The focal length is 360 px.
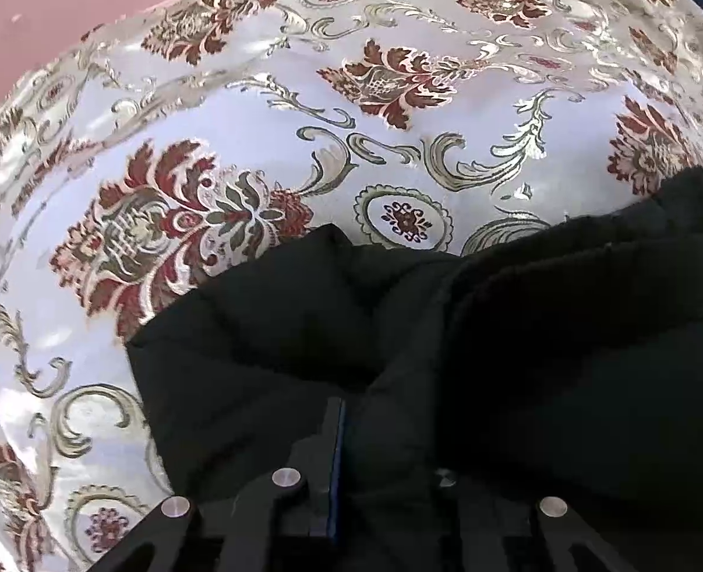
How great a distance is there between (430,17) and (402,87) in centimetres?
17.6

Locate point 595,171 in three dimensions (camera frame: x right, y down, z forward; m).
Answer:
(0.188, -0.093, 0.223)

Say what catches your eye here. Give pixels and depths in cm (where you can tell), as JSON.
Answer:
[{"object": "shiny floral bedspread", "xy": [250, 86], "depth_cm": 28.0}, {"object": "large black garment", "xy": [541, 332]}]

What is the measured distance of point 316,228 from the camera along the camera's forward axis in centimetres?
22.9

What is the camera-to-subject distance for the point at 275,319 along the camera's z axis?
17.8 cm

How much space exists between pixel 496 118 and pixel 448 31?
21.5cm

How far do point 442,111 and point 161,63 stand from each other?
36.8 centimetres

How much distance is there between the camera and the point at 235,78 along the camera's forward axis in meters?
0.291

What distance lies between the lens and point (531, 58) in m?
0.310

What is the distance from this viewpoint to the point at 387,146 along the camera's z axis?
29.2 centimetres

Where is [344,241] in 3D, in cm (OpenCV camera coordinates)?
(-0.4, -2.7, 22.0)

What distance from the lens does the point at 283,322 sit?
0.178m

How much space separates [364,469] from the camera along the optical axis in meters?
0.087

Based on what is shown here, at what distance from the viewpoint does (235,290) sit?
18.3 centimetres

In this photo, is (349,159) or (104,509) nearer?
(104,509)

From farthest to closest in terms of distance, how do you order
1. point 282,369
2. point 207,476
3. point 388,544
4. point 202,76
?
point 202,76
point 282,369
point 207,476
point 388,544

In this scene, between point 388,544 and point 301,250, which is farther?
point 301,250

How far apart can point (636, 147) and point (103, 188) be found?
1.415 ft
